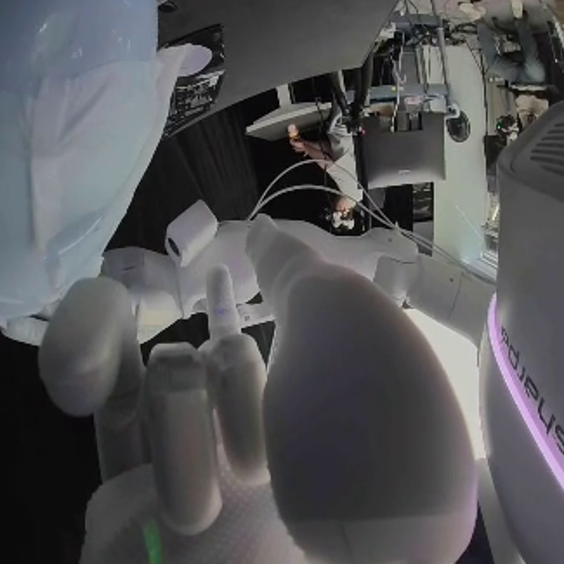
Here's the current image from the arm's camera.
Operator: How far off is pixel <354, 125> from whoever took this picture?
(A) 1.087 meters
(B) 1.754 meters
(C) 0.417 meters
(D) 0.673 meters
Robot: D
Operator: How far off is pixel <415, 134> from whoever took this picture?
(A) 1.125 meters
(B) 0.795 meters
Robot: A
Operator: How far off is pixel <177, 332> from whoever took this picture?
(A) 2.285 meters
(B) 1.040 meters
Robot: B
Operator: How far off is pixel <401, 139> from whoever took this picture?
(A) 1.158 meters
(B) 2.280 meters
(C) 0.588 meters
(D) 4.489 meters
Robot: A
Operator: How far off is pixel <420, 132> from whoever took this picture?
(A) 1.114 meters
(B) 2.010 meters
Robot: A
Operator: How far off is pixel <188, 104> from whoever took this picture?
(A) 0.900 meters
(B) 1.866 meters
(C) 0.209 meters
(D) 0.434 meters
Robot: D
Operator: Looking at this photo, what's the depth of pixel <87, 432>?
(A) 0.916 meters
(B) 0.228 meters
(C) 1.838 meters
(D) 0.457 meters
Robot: D
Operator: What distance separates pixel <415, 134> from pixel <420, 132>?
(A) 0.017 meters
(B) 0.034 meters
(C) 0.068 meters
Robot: B
